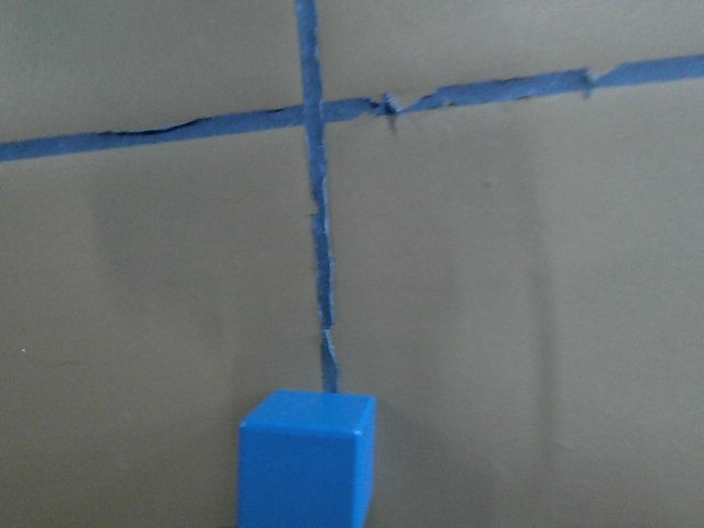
Operator: Estimate how far from the lens pixel (x=36, y=380) is. Answer in a sentence.
Robot: Pixel (x=36, y=380) sits about 27.3 centimeters away.
Operator: What's the z-distance of pixel (x=249, y=326) from the camera? Tell me briefly.
Robot: Depth: 25.5 centimeters.
Operator: Could you check if pixel (x=407, y=151) is closer to the camera than 50 centimeters?
Robot: yep
Operator: How far from the camera would you say pixel (x=483, y=399) is? Answer in a sentence.
Robot: That's 24.0 centimeters.
Operator: What's the 3D distance pixel (x=407, y=151) to pixel (x=641, y=350)? Tell me briefly.
Robot: Roughly 14.0 centimeters in a straight line.
